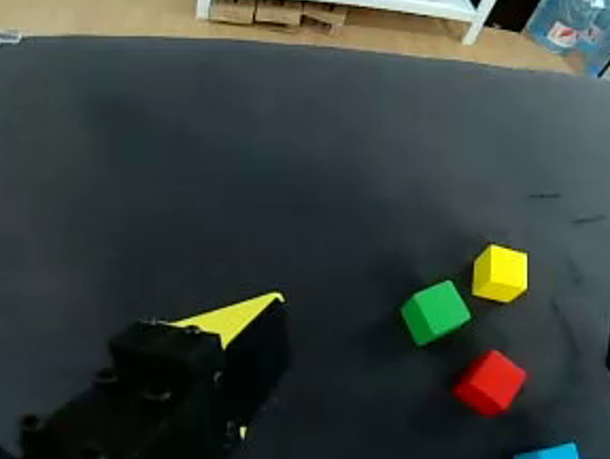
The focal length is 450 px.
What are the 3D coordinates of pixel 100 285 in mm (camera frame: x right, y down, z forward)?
(-136, 42, 273)

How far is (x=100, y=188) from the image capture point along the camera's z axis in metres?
0.306

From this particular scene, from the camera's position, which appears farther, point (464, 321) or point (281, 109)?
point (281, 109)

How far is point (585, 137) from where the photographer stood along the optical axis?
1.390 ft

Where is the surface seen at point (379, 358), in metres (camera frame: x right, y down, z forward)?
(0.043, 0.084, 0.281)

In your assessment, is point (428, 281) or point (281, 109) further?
point (281, 109)

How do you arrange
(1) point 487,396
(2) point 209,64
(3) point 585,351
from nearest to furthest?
(1) point 487,396 < (3) point 585,351 < (2) point 209,64

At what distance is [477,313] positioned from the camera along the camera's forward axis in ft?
0.997

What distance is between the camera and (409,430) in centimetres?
25.8

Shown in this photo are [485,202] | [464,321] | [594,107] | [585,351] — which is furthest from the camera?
[594,107]

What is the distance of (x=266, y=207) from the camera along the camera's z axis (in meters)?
0.323

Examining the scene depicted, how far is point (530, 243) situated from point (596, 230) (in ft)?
0.283

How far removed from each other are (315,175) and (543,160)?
230 mm

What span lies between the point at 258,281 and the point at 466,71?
0.324 metres

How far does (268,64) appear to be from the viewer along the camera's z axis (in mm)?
393

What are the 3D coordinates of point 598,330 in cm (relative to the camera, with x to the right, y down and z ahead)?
(22.9, 9.4, 30.4)

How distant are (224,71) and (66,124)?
15.0cm

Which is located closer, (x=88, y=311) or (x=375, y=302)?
(x=88, y=311)

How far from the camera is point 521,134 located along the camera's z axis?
0.406 m

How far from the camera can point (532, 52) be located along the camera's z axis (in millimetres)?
1732

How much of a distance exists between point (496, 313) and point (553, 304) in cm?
5.4

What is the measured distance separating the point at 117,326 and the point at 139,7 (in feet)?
5.093

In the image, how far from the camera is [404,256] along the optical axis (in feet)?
1.054
